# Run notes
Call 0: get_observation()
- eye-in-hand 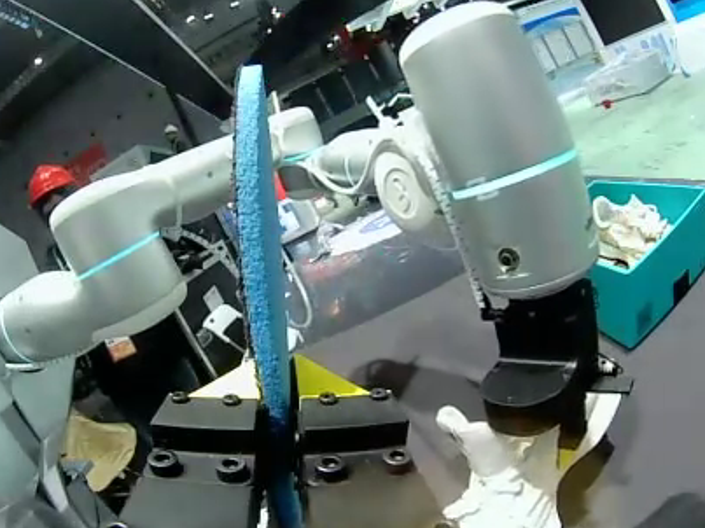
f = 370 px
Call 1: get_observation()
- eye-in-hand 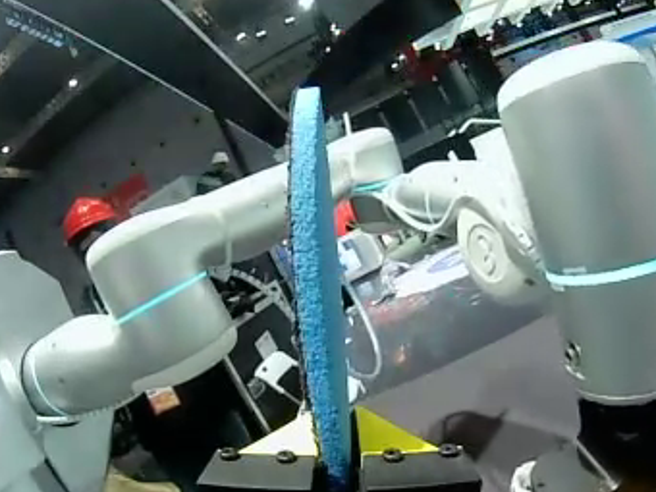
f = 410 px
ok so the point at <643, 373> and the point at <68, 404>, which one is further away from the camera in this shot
point at <68, 404>
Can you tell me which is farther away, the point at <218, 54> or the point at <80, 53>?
point at <218, 54>
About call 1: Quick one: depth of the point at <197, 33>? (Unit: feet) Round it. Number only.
19
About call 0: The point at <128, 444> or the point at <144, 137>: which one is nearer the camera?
point at <128, 444>
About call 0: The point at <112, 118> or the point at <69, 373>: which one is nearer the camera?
point at <69, 373>
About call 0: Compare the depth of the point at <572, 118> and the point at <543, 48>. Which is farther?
point at <543, 48>
